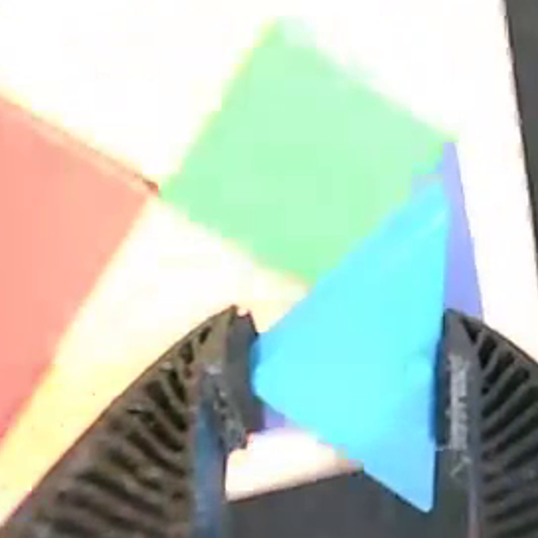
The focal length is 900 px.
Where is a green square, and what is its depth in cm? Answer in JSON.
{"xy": [303, 149], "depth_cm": 15.1}
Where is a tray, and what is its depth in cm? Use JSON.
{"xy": [495, 60], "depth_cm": 16.0}
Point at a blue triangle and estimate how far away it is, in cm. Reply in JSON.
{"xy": [362, 345], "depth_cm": 13.8}
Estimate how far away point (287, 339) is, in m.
0.137
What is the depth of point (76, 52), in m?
0.146
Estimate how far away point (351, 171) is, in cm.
15.4
